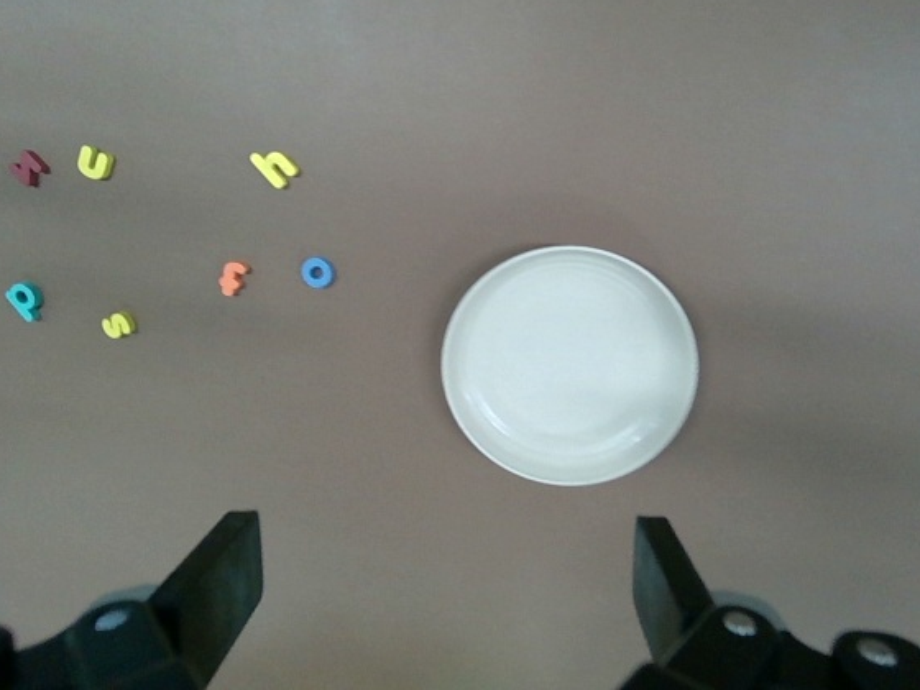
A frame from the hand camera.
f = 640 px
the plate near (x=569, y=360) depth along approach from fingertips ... 350 mm
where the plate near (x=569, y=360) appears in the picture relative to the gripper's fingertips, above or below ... above
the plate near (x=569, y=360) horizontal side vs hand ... right
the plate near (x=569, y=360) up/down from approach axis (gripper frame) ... 31 mm down
